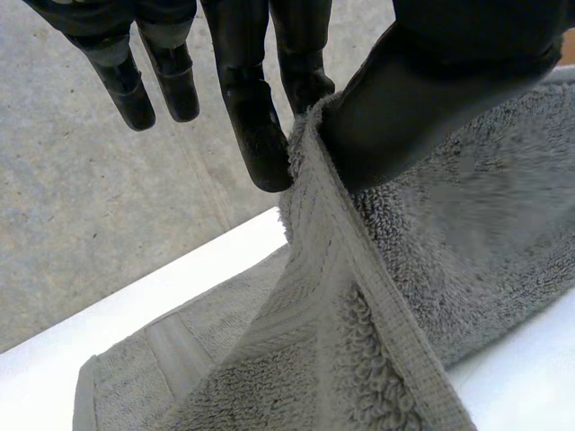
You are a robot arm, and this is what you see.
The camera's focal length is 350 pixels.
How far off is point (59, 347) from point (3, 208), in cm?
23 cm or so.

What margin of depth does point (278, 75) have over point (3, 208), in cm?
Point (278, 75) is 21 cm farther back.

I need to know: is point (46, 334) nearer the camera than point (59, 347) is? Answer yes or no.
No

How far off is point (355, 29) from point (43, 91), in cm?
The distance is about 65 cm.

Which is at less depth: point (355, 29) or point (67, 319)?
Closer: point (67, 319)

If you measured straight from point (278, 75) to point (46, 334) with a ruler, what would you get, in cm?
Roughly 61 cm.

